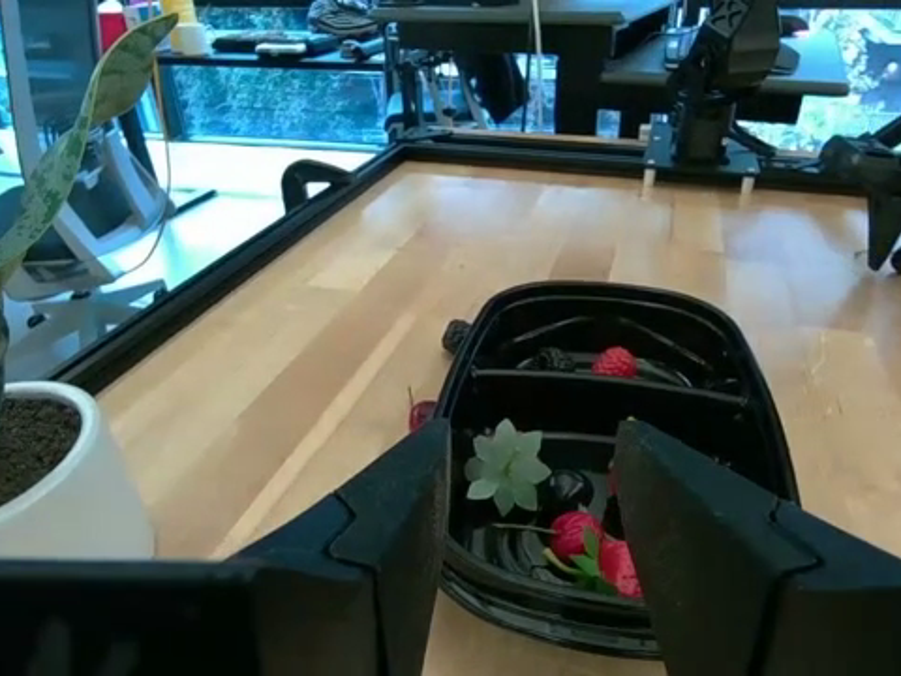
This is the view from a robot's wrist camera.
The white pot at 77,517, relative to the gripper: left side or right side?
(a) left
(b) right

(a) left

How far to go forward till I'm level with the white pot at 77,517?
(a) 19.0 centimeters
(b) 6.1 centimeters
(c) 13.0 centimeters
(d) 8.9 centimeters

(d) 8.9 centimeters

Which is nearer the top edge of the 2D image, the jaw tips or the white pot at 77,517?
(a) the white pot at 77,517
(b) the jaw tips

(b) the jaw tips

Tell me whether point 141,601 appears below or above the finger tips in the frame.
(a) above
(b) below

(b) below

